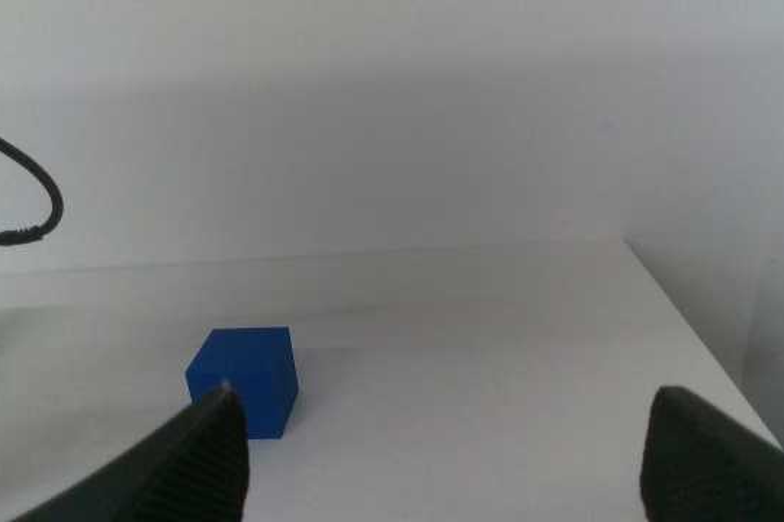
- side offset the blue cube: Left: 0.109 m.
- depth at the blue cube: 0.400 m.
